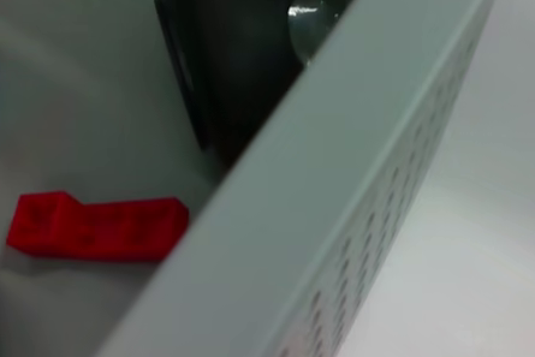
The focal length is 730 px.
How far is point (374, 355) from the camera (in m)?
0.205
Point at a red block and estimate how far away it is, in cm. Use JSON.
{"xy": [96, 225], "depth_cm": 21.0}
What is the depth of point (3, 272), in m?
0.216
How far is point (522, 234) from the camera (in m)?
0.219
